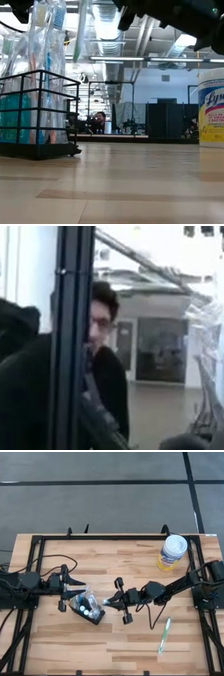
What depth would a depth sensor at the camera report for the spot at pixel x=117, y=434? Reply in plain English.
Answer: Estimated at 52 cm.
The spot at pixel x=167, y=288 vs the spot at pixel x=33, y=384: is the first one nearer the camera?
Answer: No.
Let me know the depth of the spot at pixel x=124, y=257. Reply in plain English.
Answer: Approximately 466 cm.
